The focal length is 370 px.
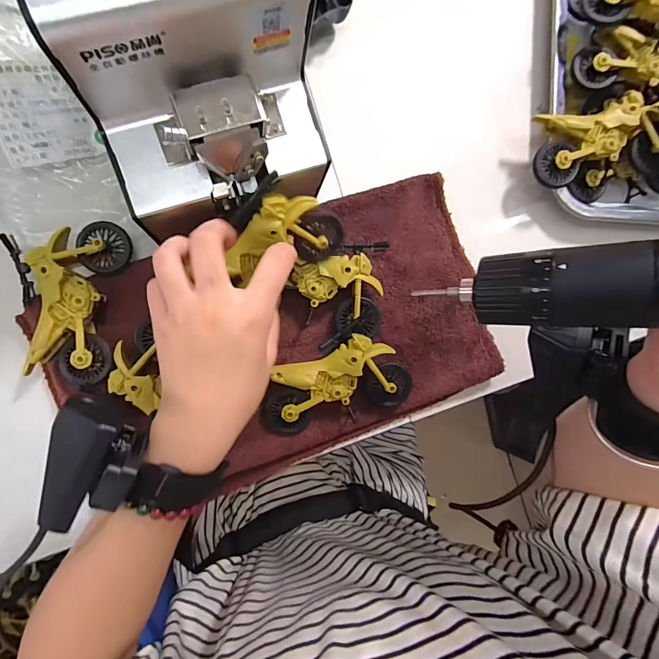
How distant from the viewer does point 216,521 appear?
0.394 m

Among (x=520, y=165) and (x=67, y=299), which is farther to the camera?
(x=520, y=165)

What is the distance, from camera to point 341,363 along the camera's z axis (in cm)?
28.9

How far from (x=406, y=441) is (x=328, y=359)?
279 mm

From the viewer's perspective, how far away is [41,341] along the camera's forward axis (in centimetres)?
25.1

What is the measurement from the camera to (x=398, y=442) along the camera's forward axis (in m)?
0.504

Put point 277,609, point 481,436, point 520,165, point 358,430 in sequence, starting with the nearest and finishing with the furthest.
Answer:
point 277,609
point 358,430
point 520,165
point 481,436

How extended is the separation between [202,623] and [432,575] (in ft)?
0.620

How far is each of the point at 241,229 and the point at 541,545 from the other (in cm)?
32.3

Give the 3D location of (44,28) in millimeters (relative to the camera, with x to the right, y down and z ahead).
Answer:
(-118, -124, 155)

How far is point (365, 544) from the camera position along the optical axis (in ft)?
0.964

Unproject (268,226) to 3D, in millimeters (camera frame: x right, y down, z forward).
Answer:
(-41, -67, 248)

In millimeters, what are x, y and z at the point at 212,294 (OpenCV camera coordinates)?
(-69, -20, 216)

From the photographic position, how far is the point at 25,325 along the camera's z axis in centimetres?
26.2

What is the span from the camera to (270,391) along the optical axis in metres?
0.295

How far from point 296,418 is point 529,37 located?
1.303 ft

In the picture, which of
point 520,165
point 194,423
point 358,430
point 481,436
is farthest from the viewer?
point 481,436

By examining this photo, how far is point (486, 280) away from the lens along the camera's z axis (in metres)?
0.177

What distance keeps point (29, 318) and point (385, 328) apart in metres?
0.272

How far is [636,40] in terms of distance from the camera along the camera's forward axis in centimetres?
32.4

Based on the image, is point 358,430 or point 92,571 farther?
point 358,430

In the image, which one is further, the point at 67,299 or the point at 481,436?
the point at 481,436

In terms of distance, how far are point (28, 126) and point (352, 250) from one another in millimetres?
252
